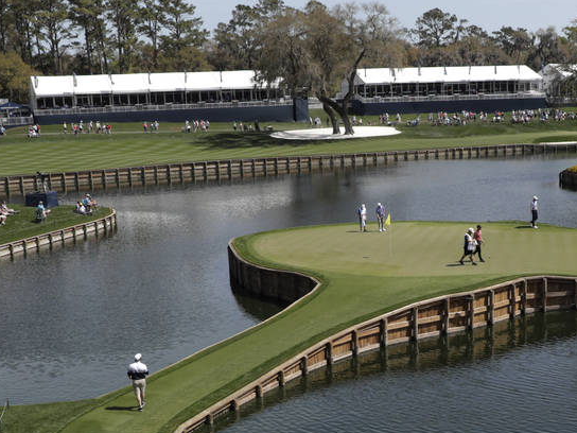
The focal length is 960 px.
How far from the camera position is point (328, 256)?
50515 millimetres

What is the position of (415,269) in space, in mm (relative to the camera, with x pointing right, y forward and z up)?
(6189, 46498, -2563)

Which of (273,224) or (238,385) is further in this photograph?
(273,224)

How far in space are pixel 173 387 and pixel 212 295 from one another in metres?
17.2

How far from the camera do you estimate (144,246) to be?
64.6 m

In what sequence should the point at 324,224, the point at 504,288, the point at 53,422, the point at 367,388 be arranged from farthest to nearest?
the point at 324,224 → the point at 504,288 → the point at 367,388 → the point at 53,422

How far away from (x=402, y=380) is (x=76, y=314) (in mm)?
18506

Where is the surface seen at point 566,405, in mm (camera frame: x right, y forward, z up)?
(9491, 31967, -6450)

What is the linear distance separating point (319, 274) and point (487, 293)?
834cm

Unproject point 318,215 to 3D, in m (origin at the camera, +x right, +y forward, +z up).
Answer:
(2.36, 74.53, 0.03)

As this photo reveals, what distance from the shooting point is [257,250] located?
52936 mm

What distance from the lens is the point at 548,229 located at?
57.0 metres

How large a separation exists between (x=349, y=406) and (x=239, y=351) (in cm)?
519

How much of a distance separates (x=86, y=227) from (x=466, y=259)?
105 feet

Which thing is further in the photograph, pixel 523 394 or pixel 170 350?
pixel 170 350

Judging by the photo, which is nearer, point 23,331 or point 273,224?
point 23,331

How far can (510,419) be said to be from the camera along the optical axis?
31.0 metres

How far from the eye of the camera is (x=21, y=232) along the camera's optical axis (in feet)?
216

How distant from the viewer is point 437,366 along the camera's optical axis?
37433 millimetres

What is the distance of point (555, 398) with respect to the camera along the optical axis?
32.9 metres

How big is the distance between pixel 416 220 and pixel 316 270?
2190cm

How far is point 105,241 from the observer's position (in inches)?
2658

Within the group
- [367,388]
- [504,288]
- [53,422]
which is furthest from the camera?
[504,288]
